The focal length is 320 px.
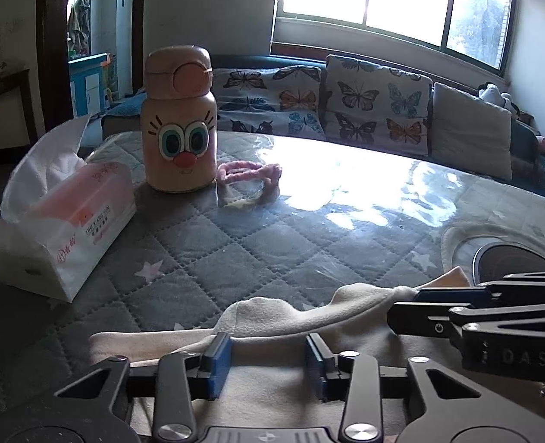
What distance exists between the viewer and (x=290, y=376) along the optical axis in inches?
5.81

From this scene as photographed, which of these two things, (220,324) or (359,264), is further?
(359,264)

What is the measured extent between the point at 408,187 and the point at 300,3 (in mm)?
2454

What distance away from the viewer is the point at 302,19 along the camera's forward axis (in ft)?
6.91

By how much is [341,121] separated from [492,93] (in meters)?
1.17

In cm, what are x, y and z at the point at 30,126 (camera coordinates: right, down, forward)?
(-184.5, -81.0, 187.0)

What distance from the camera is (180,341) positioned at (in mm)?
164

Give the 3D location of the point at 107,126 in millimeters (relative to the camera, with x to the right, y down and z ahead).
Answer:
(-654, -401, 1123)

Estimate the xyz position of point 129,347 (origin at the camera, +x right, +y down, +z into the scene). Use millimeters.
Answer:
(-78, 66, 150)

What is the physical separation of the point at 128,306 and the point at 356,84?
5.542 ft

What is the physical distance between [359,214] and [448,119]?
5.569 ft

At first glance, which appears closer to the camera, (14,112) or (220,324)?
(220,324)

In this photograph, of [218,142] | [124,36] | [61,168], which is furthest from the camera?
[124,36]

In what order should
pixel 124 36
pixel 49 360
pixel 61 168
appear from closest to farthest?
pixel 49 360 → pixel 61 168 → pixel 124 36

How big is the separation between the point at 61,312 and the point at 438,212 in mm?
411

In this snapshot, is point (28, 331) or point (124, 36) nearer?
point (28, 331)

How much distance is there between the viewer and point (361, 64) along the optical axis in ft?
5.10

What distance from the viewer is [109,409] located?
0.191 ft

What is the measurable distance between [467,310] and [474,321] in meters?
0.01

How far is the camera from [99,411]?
5.6cm

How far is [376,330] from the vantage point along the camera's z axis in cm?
17.2

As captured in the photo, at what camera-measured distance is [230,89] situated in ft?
5.18

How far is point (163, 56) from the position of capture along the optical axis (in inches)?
10.35
